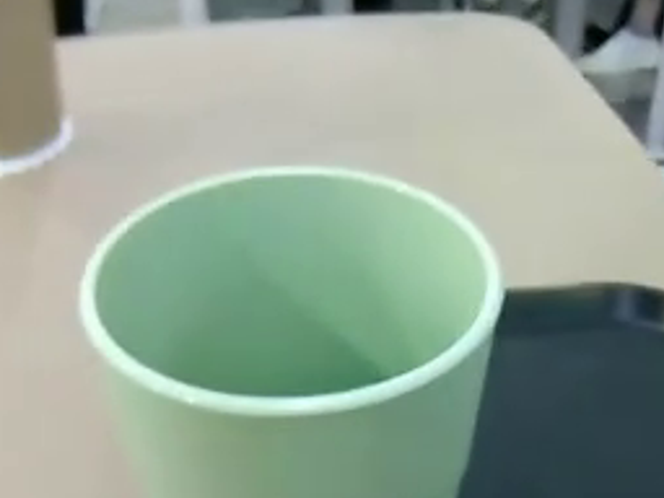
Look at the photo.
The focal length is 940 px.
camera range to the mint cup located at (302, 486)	168 mm.
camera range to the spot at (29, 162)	576 mm.
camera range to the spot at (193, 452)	168 mm.
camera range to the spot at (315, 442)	162 mm.
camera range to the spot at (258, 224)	228 mm.
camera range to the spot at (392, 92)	648 mm.
